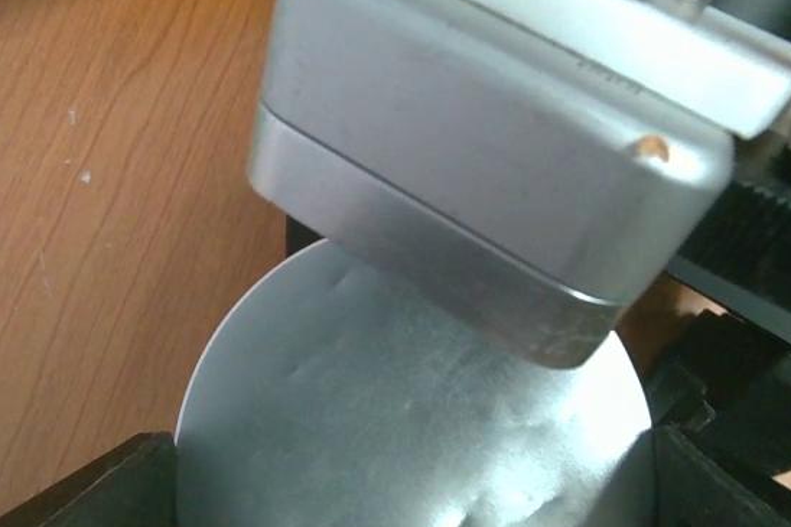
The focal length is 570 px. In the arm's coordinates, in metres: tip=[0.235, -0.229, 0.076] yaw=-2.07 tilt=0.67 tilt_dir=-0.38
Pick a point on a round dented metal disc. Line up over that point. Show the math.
Round dented metal disc: at (377, 459)
Going straight down, the gripper lands at: (412, 467)
Error right in the image: about -0.005 m
Error up in the image: about 0.002 m
Image right, in the arm's axes = (cos(yaw), sin(yaw)) = (cos(-2.07), sin(-2.07)) = (-0.479, -0.878)
Image up, in the arm's axes = (-sin(yaw), cos(yaw)) = (0.878, -0.479)
Move = error right * image right + error up * image up = -0.005 * (-0.479, -0.878) + 0.002 * (0.878, -0.479) = (0.004, 0.003) m
Target = tip + move = (0.235, -0.229) + (0.004, 0.003) = (0.239, -0.226) m
Length of the move = sqrt(0.004^2 + 0.003^2) = 0.005 m
Already lined up (within 0.02 m)? 0.005 < 0.02, so yes
